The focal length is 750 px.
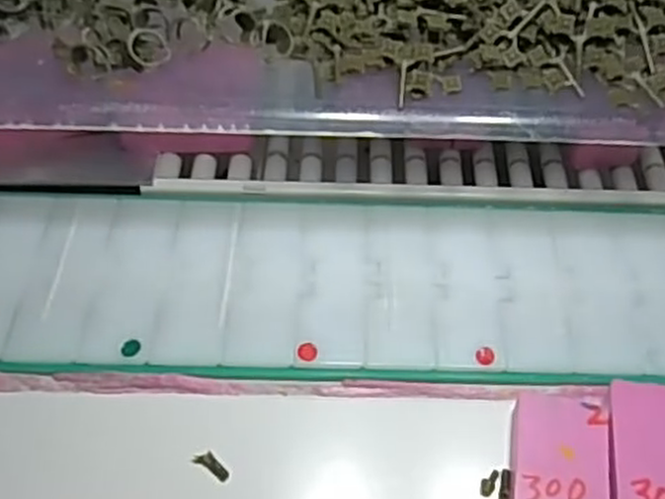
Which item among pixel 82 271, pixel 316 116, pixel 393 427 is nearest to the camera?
pixel 316 116

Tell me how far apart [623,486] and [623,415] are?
1.54 inches

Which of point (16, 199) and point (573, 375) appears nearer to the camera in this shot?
point (573, 375)

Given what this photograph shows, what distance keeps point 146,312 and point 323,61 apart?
0.551 ft

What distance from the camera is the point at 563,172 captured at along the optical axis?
49.5 cm

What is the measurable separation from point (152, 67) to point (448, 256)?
19.5cm

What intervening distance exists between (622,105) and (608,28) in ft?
0.143

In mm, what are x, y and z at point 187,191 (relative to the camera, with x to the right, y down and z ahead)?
(-91, -38, 483)

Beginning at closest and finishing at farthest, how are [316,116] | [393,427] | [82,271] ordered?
[316,116], [82,271], [393,427]

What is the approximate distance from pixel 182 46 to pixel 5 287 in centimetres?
16.7

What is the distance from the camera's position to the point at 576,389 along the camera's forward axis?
395 millimetres

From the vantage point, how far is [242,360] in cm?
40.4

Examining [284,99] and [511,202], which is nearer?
[284,99]

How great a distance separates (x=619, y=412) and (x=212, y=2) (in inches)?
11.82

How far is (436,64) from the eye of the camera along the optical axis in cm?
39.7

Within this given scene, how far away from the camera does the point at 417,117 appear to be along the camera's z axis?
0.386 m

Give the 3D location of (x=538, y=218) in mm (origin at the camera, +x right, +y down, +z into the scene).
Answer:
(128, -19, 457)

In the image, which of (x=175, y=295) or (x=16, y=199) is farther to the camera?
(x=16, y=199)

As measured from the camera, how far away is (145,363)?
0.403 m

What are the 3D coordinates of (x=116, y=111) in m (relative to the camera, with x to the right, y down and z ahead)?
(-0.110, -0.071, 0.391)

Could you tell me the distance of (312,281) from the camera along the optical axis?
0.432 metres

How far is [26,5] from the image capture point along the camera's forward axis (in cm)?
41.0

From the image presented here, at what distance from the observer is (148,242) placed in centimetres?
44.9
